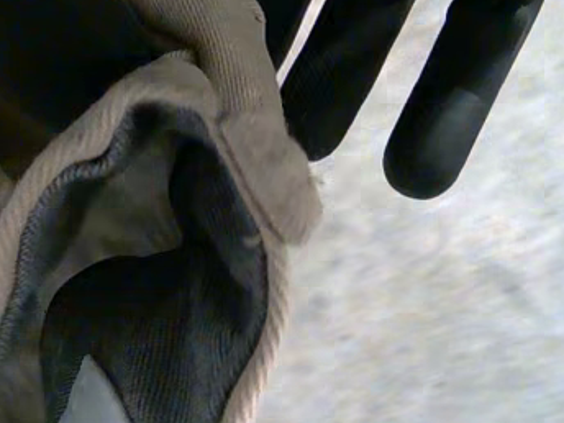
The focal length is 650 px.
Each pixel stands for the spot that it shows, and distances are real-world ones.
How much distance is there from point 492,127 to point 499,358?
24.0 cm

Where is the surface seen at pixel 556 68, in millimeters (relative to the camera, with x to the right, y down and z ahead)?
(293, -154, 710)

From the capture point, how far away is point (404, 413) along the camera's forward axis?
671 mm

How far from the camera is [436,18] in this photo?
740 millimetres

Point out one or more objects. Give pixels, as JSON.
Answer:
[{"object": "waistband", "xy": [199, 4]}]

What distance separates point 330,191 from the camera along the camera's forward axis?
727mm

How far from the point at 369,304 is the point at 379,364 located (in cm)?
6.2

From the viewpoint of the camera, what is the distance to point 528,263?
67.9 centimetres

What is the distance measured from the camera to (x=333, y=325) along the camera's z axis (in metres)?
0.698

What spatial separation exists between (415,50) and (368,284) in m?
0.270

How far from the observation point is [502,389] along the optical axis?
661 millimetres

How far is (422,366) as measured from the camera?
677 millimetres

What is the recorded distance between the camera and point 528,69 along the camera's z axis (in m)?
0.715

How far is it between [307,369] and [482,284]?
20.0 centimetres

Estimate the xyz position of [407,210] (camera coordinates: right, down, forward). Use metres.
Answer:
(0.133, -0.002, 0.708)
